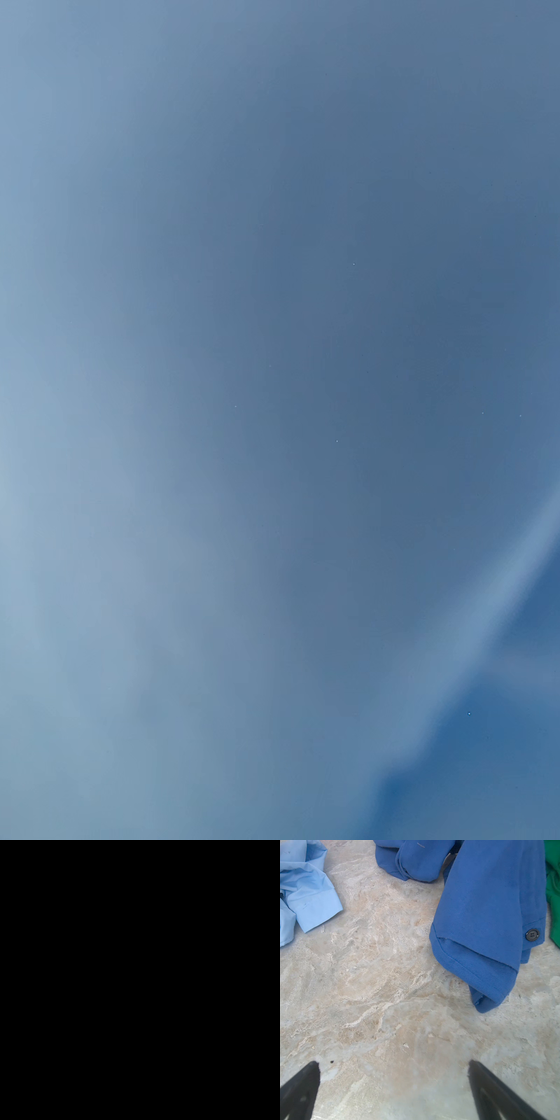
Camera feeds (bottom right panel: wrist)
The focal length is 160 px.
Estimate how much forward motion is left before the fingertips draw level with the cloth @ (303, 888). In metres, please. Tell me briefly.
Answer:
0.357 m from the fingertips.
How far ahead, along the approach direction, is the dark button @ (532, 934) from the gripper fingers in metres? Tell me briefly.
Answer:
Close to 0.216 m.
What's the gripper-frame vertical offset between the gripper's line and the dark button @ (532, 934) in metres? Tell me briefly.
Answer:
Estimate: 0.028 m up.
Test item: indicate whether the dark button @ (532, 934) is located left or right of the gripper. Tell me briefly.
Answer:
Going by the photo, right.
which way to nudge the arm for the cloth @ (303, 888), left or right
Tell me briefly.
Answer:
Left, that's it.
